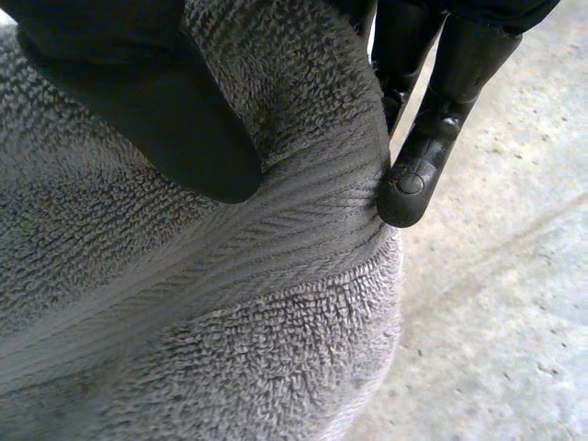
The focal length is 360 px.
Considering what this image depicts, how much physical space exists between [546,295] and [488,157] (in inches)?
11.24

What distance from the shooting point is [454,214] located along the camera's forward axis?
687 millimetres

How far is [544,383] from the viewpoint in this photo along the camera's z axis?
51.9 centimetres

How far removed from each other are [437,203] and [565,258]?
0.224m

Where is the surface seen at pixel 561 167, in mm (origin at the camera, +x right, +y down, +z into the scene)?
(502, -92, 664)

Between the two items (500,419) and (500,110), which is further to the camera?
(500,110)

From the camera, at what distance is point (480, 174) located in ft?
2.325

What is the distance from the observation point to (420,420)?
1.802 ft

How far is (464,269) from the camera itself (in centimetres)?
63.4

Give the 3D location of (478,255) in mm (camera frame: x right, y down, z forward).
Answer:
(332, 68, 637)

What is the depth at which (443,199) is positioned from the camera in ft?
2.327

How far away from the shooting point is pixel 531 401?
20.24 inches

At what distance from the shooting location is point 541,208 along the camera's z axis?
0.640 meters

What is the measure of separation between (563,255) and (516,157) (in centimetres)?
21.1

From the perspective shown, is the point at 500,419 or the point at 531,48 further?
the point at 531,48

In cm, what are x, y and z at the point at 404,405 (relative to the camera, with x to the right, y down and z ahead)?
(17.9, 29.6, 56.6)

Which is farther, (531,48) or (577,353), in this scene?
(531,48)

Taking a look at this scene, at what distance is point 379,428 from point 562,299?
1.154 feet

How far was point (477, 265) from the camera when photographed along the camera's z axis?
63.0cm

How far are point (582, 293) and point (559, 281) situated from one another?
33mm

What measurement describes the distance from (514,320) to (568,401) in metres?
0.121
